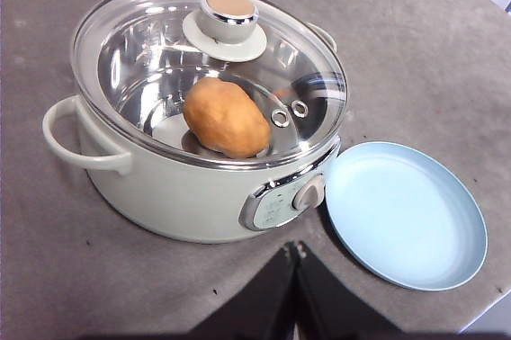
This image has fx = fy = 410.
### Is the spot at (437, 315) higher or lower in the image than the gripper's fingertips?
The spot at (437, 315) is lower in the image.

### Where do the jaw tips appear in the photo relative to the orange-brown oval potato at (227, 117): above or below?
The jaw tips appear below the orange-brown oval potato at (227, 117) in the photo.

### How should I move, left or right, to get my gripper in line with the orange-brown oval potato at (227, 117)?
left

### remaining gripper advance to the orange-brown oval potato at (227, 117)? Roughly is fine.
It's 10 inches.

